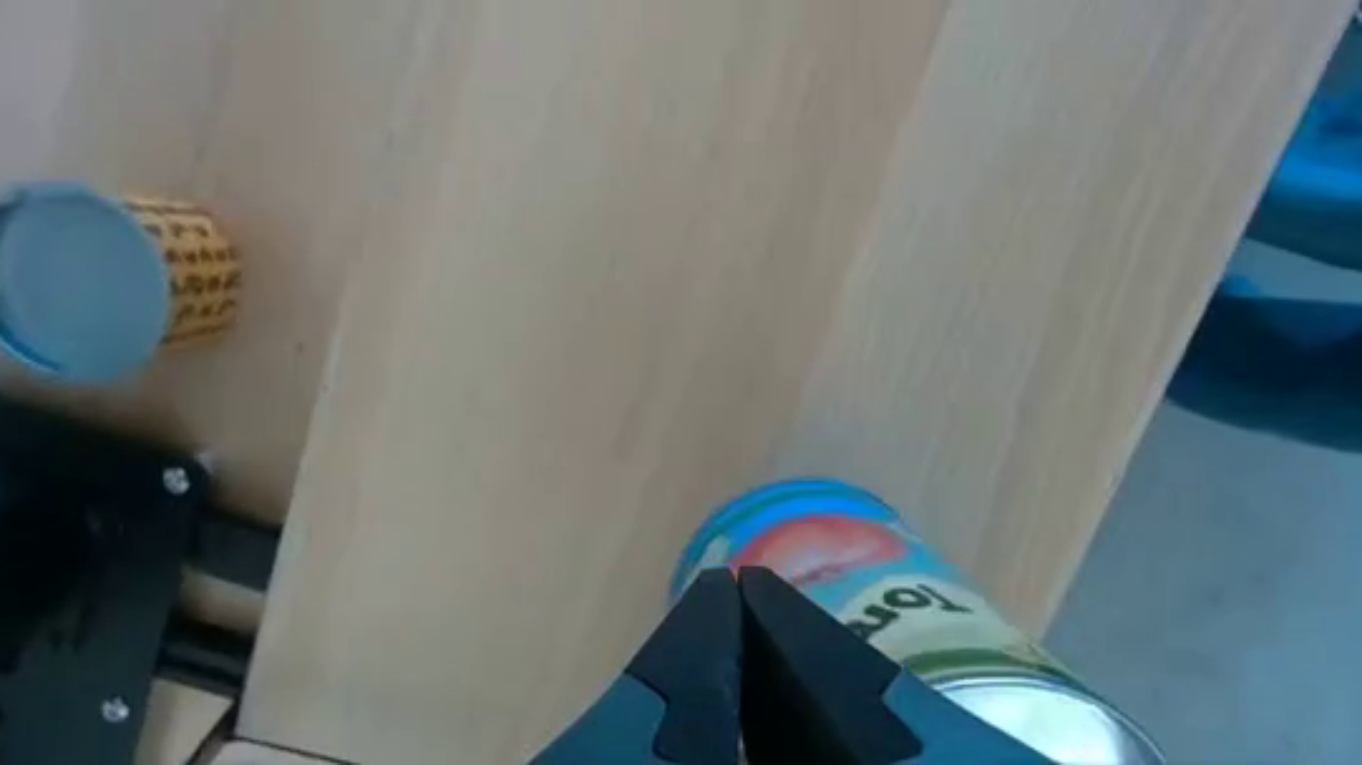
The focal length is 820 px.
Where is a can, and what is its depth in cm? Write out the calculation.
Pixel: (96, 273)
Endpoints: (83, 382), (111, 198)
Span in pixels = √((111 − 83)² + (382 − 198)²) = 186 px
Physical span ≈ 6.2 cm
Distance = focal length × physical span ÷ span in pixels = 820 × 6.2 ÷ 186 = 27.3 cm
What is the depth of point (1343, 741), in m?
1.397
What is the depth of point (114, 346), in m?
0.272
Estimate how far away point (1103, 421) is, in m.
0.206
